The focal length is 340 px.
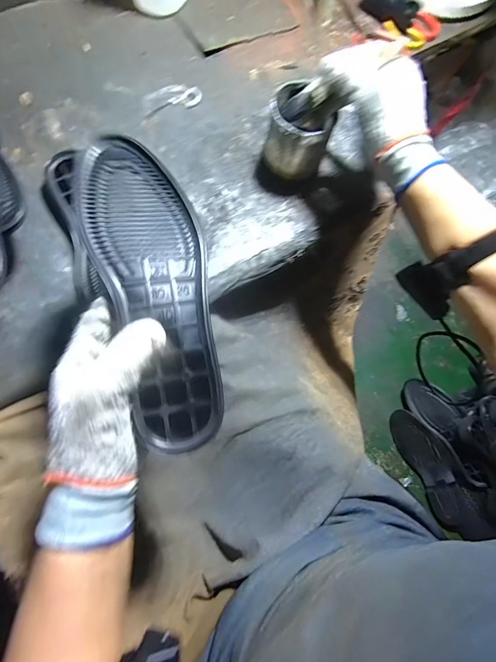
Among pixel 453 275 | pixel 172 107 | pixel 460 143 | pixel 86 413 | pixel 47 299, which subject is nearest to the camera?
pixel 86 413

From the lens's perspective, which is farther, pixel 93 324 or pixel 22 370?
pixel 22 370

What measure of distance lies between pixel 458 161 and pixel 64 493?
4.308 feet

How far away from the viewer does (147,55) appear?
0.551 meters

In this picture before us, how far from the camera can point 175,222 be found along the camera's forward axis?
0.301 m

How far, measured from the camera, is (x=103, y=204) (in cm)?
29.4

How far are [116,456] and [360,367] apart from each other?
34.18 inches

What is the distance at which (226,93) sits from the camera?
0.550 meters

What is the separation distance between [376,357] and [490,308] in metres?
0.710

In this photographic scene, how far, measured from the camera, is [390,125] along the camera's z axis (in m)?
0.356

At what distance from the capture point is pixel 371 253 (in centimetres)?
57.9

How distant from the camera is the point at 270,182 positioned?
50.5 centimetres

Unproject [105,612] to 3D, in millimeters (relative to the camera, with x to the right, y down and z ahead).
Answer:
(-100, 198, 241)

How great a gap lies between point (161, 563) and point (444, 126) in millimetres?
1333

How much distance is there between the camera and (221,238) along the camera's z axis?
47.0 centimetres

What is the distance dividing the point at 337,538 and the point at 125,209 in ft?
1.298

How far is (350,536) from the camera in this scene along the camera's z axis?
37.1 cm

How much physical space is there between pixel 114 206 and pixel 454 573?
1.208ft

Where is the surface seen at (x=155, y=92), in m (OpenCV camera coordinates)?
(-0.144, -0.370, 0.532)

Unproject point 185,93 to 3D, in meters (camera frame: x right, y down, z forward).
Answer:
(-0.097, -0.369, 0.532)

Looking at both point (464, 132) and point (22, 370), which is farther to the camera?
point (464, 132)

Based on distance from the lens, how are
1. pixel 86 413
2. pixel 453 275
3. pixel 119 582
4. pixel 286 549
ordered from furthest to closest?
pixel 286 549 → pixel 453 275 → pixel 119 582 → pixel 86 413

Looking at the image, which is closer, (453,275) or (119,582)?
(119,582)
